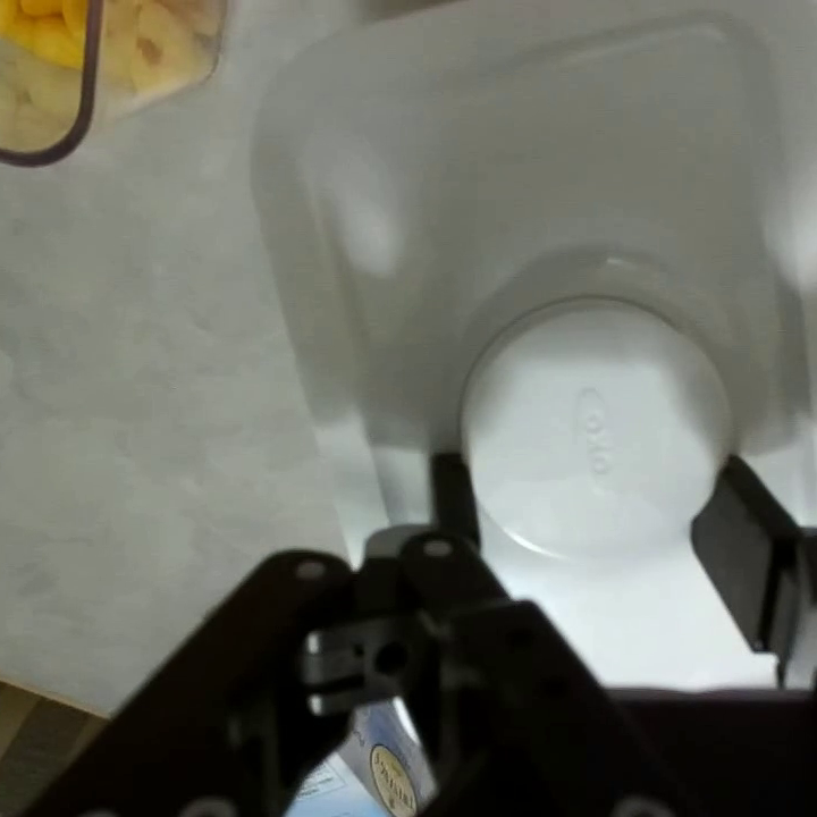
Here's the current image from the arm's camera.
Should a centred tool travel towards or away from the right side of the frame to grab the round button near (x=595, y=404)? towards
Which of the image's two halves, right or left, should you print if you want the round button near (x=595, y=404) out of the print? left
